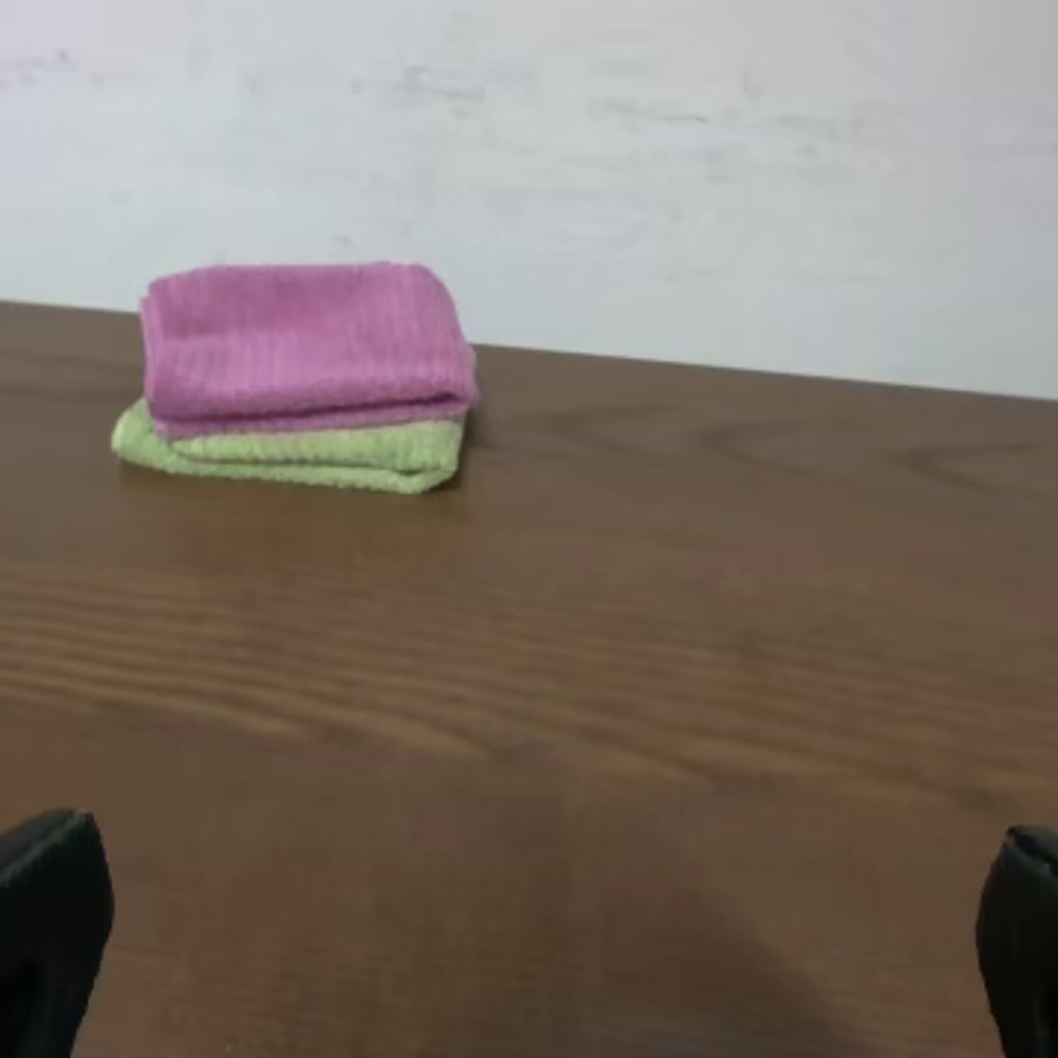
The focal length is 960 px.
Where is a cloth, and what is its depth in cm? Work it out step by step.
Pixel: (292, 348)
Edge pixels: (149, 354), (460, 337)
Size in the image = sqrt((460 - 149)^2 + (354 - 337)^2) = 311 px
Actual size: about 15.0 cm
Depth = focal length * actual size / size in the image = 960 * 15.0 / 311 = 46.3 cm
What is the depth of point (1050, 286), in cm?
59.6
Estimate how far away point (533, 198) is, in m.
0.612
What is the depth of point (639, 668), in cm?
36.9
